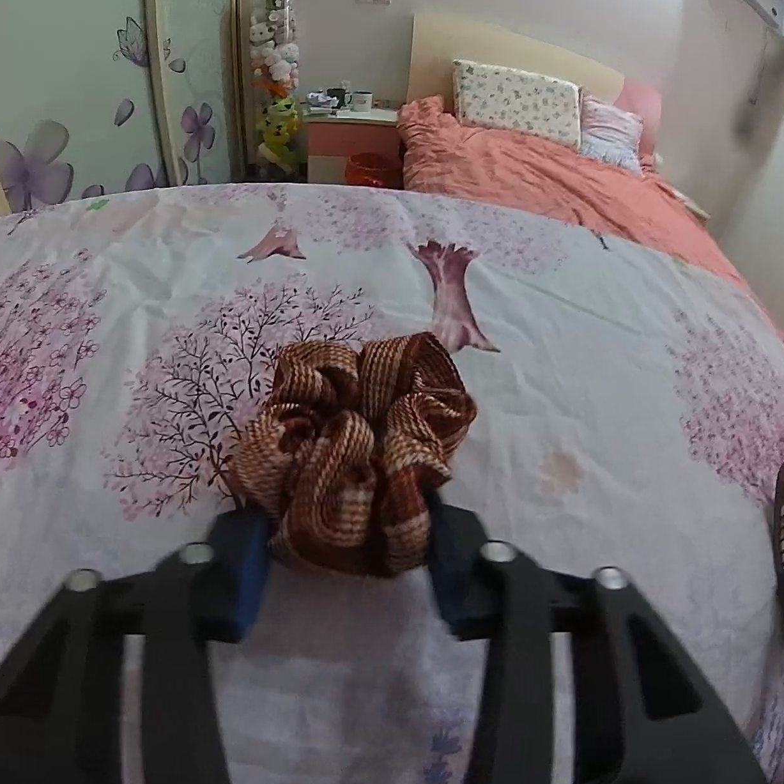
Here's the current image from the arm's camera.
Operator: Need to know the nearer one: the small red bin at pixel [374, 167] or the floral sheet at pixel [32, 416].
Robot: the floral sheet
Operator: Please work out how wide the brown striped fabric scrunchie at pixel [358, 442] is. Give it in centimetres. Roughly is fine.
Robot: 6cm
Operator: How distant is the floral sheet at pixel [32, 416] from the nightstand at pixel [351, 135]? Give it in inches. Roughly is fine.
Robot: 71in
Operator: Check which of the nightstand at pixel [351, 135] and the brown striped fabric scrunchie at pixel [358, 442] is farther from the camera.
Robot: the nightstand
